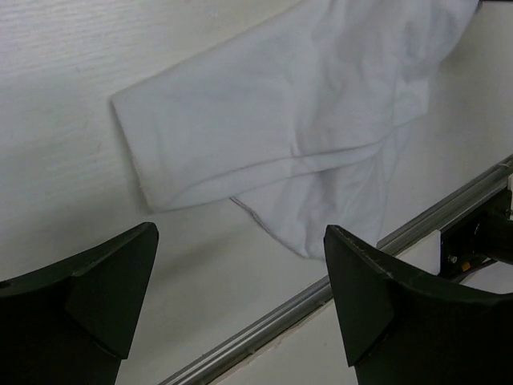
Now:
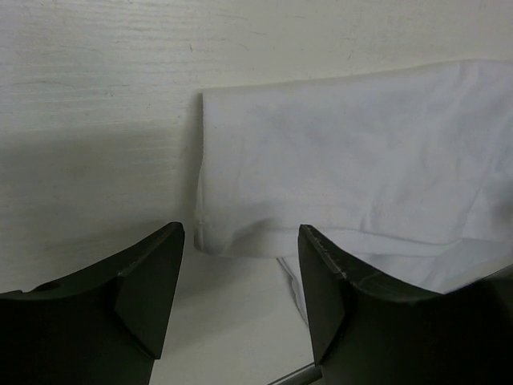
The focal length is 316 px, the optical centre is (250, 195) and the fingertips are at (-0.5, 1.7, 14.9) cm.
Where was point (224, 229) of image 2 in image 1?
[165, 188]
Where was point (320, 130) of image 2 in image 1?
[218, 92]
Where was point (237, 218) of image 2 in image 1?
[174, 177]
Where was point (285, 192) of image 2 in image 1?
[210, 146]
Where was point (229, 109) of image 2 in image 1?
[135, 103]
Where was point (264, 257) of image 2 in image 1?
[215, 200]
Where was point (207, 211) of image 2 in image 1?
[145, 178]
